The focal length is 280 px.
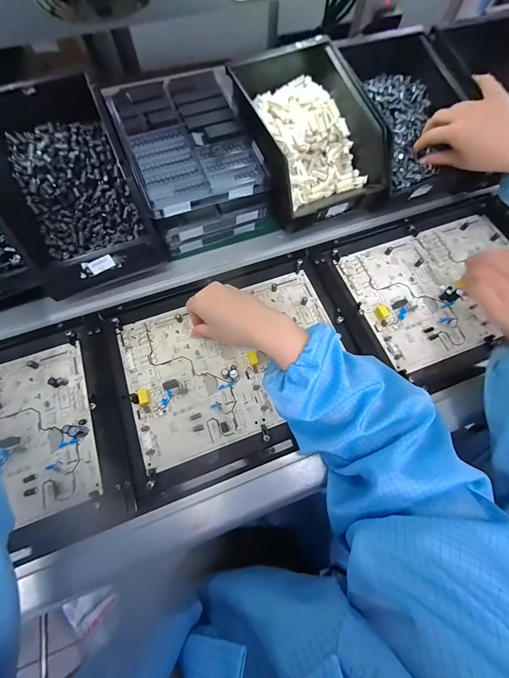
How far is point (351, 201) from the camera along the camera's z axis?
399 mm

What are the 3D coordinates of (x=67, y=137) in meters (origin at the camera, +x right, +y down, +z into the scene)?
(-0.258, -0.279, 0.388)

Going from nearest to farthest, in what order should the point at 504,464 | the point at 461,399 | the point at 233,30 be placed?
1. the point at 504,464
2. the point at 461,399
3. the point at 233,30

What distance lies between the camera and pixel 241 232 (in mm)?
447

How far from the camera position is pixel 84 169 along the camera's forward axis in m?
0.39

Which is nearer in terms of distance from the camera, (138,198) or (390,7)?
(138,198)

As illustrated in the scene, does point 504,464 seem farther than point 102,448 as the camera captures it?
No

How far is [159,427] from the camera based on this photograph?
0.35 metres

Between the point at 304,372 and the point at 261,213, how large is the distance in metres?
0.27

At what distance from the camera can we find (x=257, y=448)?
0.34 m

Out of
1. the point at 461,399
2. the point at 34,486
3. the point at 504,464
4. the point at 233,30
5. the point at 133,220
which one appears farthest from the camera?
the point at 233,30

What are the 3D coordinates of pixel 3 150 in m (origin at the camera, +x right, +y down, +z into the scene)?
(-0.320, -0.241, 0.358)

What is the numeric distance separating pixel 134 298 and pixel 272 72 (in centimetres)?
38.9

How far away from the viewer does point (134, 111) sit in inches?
15.08

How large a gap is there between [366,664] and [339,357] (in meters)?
0.21

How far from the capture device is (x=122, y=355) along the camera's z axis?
38.0 cm

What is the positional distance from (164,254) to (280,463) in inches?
12.44

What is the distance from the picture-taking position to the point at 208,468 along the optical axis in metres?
0.33

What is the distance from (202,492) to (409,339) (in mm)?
337

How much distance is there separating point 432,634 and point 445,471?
0.12 meters

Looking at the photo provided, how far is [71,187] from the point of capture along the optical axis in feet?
1.27

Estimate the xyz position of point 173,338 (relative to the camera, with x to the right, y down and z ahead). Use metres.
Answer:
(-0.114, 0.000, 0.393)

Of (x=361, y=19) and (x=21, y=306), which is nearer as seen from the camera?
(x=21, y=306)
